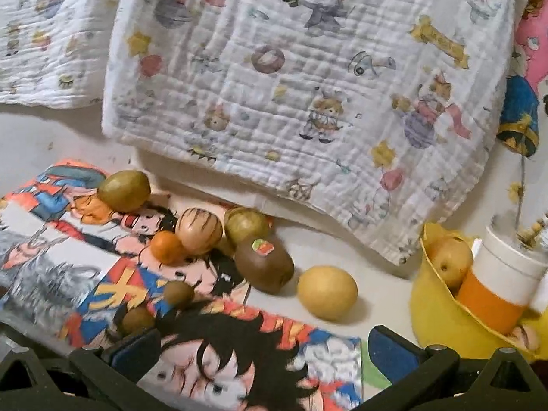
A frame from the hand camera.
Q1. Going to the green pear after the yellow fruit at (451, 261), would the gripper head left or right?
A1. Left.

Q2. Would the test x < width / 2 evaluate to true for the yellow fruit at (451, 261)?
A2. No.

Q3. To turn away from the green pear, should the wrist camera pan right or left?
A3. Right.

